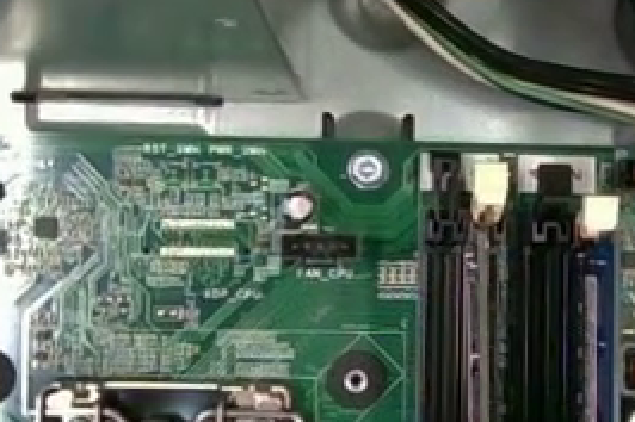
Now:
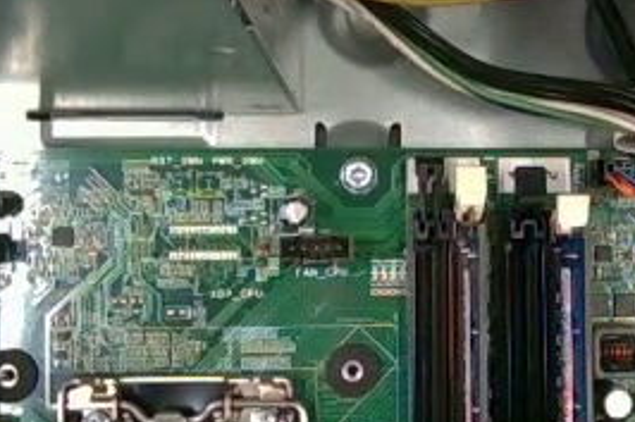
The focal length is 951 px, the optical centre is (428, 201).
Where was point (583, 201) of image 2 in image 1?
[611, 203]
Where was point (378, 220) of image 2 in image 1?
[388, 218]
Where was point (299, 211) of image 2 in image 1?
[303, 206]
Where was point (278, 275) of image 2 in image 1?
[278, 275]
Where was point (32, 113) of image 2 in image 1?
[16, 94]
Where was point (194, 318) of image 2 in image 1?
[186, 319]
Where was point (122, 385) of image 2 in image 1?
[106, 390]
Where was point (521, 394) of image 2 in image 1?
[539, 411]
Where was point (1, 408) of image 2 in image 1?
out of view
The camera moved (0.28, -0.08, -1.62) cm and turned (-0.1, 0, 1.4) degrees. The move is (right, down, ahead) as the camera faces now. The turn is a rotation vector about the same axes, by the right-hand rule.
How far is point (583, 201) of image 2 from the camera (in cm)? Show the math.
Same point in image 1: (611, 203)
Lens distortion: small
With the camera's turn undone = (611, 203) rotated by (0.1, 0, -1.4) degrees = (611, 197)
Shift in x = 611 - 583 = 28 px
Pixels from centre = 611 - 428 = 183 px
Depth = (focal length * move right - pixels from centre * move ahead) / shift = (951 * 0.28 - 183 * (-1.62)) / 28 = (266.28 - (-296.46)) / 28 = 562.74 / 28 = 20.1 cm
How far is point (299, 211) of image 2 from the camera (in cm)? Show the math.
Same point in image 1: (303, 206)
Lens distortion: small
With the camera's turn undone = (303, 206) rotated by (0.1, 0, -1.4) degrees = (303, 207)
Shift in x = 303 - 299 = 4 px, too small to triangulate
Depth by eye: about 21.1 cm
